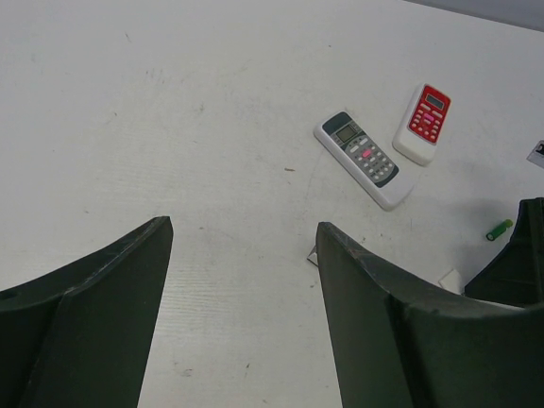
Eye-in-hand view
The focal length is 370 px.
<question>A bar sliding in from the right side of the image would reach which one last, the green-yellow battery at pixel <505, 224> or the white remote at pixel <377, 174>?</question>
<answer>The white remote</answer>
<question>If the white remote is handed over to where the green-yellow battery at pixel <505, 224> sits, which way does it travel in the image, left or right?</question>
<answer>Right</answer>
